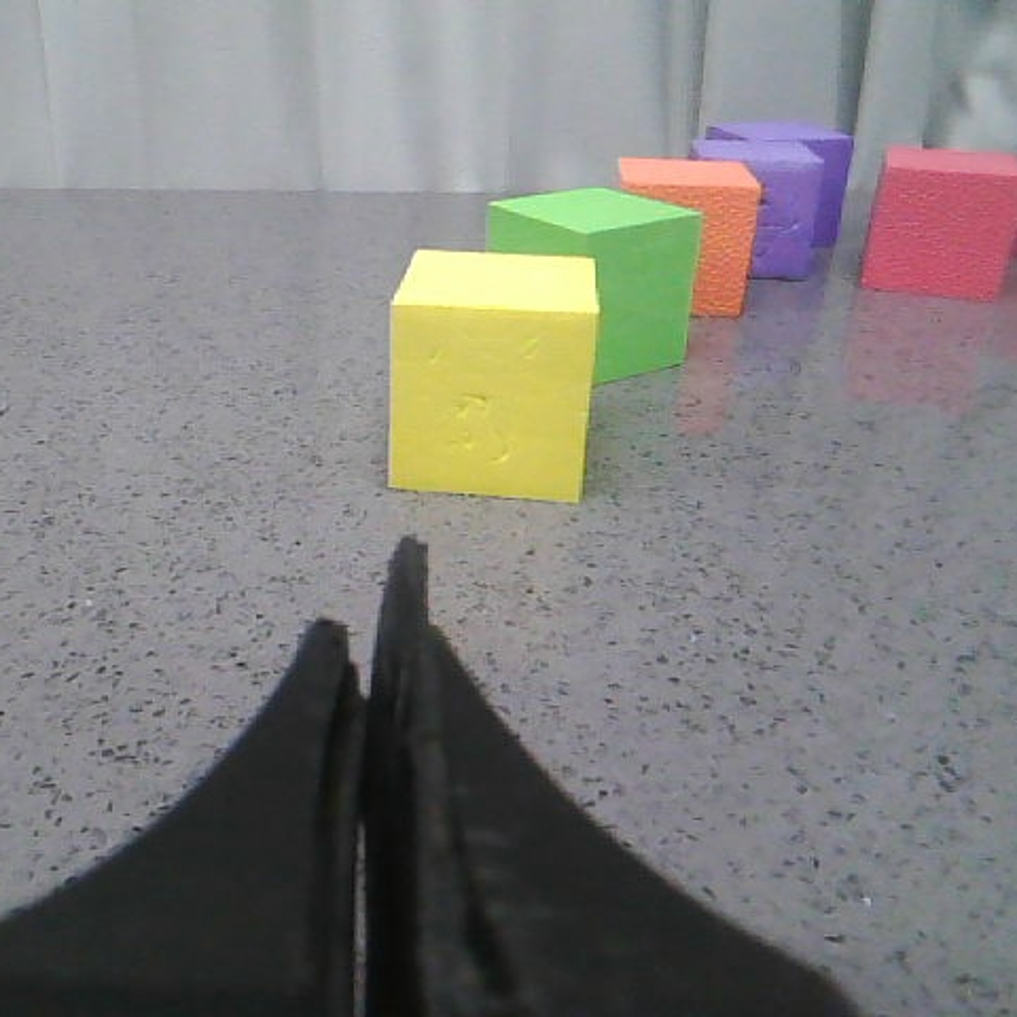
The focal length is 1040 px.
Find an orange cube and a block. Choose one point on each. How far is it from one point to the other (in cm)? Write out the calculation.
Orange cube: at (719, 189), depth: about 45.9 cm
Block: at (494, 329), depth: about 30.1 cm
Offset in the image plane: about 14.1 cm
Depth offset = 45.9 - 30.1 = 15.8 cm
Straight-line distance = sqrt(offset in the image plane^2 + depth offset^2) = sqrt(14.1^2 + 15.8^2) = 21.2 cm
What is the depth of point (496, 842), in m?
0.074
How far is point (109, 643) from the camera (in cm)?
25.5
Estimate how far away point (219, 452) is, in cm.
35.3
